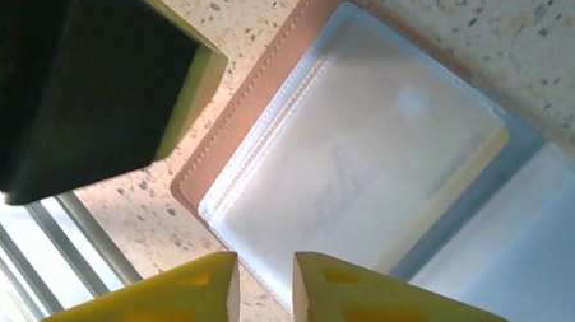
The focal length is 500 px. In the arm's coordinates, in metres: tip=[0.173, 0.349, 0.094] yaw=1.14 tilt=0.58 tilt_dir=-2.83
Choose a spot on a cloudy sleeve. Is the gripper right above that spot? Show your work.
Cloudy sleeve: pixel (358, 164)
Spot straight below the gripper: (356, 192)
Offset right in the picture ≈ 0.001 m
Offset up in the picture ≈ 0.008 m
Picture right, in the arm's axes = (cos(yaw), sin(yaw)) = (cos(1.14), sin(1.14)) = (0.418, 0.909)
Picture up, in the arm's axes = (-sin(yaw), cos(yaw)) = (-0.909, 0.418)
Move = offset right * picture right + offset up * picture up = 0.001 * (0.418, 0.909) + 0.008 * (-0.909, 0.418) = (-0.007, 0.004) m
New position = tip + move = (0.173, 0.349) + (-0.007, 0.004) = (0.166, 0.353) m
Length of the move = sqrt((-0.007)^2 + 0.004^2) = 0.008 m
Lined up (within 0.02 m)? 0.008 < 0.02, so yes
